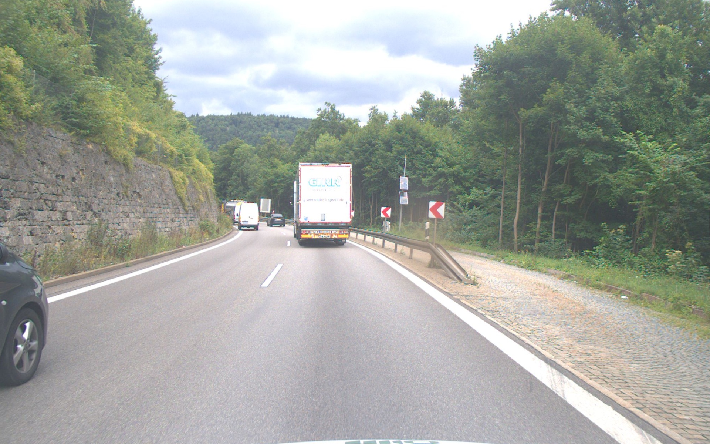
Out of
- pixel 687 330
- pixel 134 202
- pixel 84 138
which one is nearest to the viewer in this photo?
pixel 687 330

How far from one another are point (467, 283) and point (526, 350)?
7.39 meters

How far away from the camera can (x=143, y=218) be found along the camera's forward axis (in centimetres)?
2453

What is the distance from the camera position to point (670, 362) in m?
7.22

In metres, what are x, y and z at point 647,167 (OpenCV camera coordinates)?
(11.21, -1.89, 23.34)

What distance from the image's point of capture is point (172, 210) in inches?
1192

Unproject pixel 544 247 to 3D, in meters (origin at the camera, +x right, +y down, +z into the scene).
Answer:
(9.76, 1.46, 31.74)

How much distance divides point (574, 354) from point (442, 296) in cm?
493

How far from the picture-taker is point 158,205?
27.6 metres

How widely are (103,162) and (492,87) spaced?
75.9 feet

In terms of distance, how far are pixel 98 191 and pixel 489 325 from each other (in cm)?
1548

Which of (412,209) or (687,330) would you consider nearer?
(687,330)

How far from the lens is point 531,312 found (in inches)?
426

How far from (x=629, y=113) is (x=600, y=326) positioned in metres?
24.4

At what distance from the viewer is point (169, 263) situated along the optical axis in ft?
64.5

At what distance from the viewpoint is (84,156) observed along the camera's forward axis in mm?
19233

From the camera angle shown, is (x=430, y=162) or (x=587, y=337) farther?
(x=430, y=162)

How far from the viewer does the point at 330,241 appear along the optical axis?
30.0 m

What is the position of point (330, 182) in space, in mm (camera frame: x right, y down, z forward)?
(-1418, -1612, 28108)

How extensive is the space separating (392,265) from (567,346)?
11470mm

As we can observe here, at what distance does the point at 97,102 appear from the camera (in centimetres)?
2148

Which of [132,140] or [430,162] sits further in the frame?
[430,162]

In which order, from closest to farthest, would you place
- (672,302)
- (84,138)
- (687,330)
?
1. (687,330)
2. (672,302)
3. (84,138)
